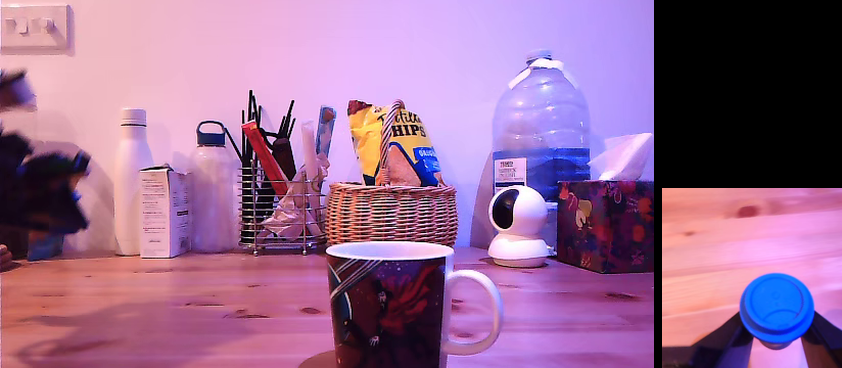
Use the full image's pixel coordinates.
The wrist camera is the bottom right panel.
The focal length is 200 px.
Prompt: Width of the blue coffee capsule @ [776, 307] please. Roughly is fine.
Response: 0.03 metres.

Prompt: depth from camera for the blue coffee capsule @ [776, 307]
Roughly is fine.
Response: 0.08 metres.

